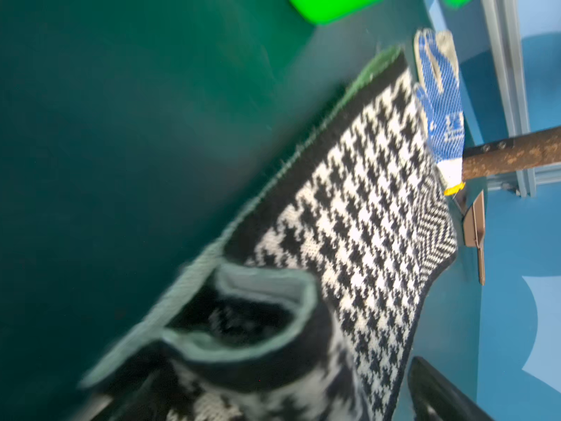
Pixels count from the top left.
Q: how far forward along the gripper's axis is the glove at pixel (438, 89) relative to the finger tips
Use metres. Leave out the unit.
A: 0.30
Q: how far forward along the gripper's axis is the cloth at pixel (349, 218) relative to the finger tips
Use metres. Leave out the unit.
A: 0.10
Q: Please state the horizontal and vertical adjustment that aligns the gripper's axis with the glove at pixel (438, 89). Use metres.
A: right 0.20, up 0.10
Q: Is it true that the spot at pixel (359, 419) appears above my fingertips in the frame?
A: no
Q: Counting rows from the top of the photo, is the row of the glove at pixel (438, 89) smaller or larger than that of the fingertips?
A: smaller
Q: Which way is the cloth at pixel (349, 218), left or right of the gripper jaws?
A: right
